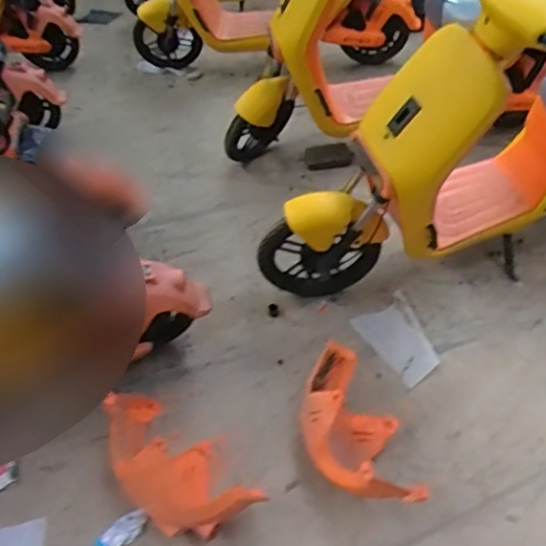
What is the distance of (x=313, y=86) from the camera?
2039mm

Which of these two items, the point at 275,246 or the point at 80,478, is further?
the point at 275,246

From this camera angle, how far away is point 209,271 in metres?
1.90

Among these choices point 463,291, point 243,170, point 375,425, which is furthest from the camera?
point 243,170

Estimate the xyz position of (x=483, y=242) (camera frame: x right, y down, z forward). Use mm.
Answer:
(699, -102, 1922)

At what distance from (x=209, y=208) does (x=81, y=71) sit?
3.179 ft

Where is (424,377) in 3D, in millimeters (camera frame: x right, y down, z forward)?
(431, 297, 1659)

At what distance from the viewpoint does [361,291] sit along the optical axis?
6.073ft

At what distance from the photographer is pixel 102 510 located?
1.40 meters

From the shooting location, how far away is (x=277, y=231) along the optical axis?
164.2cm

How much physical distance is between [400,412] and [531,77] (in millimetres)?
1452

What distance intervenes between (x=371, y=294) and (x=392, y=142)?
0.57 m

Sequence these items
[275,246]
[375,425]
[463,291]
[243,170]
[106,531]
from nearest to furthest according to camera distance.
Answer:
[106,531] < [375,425] < [275,246] < [463,291] < [243,170]

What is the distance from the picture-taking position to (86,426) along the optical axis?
1.51 meters

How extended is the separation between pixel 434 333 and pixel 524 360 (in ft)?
0.85

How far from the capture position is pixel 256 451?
4.975 feet

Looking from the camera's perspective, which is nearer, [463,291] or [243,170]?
[463,291]

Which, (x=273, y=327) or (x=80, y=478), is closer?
(x=80, y=478)

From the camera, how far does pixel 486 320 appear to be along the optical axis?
70.70 inches

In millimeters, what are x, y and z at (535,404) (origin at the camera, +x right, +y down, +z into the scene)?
(708, 352, 1572)

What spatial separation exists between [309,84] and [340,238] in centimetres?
69.8

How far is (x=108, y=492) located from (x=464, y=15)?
1.90 meters

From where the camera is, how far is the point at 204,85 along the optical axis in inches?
109.17
